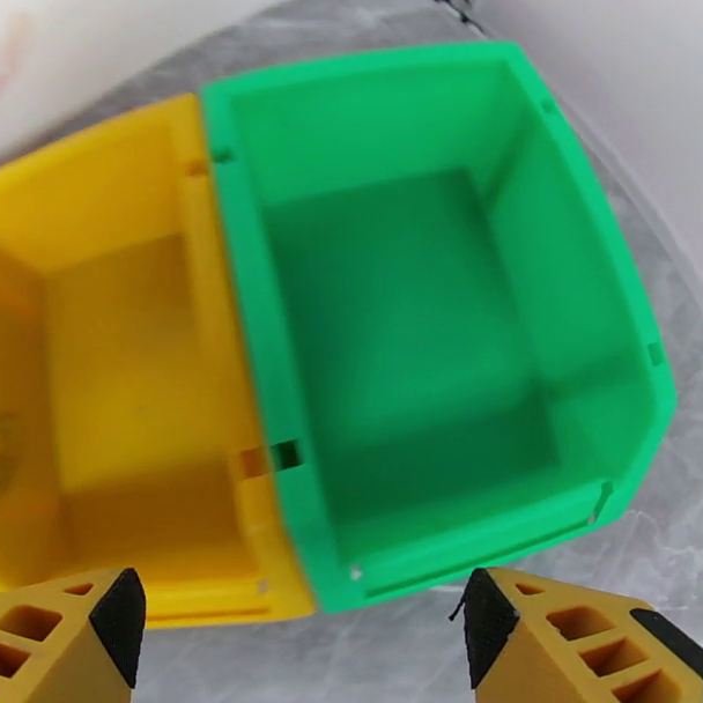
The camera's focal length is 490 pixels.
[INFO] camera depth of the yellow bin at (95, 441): 0.20 metres
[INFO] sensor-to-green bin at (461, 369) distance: 0.20 metres
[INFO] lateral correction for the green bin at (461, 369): Right
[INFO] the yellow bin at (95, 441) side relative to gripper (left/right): Left
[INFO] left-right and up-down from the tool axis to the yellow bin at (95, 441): Left: 0.09 metres, down: 0.04 metres
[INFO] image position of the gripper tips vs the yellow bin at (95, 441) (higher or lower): Lower
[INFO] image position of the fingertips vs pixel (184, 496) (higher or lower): Lower
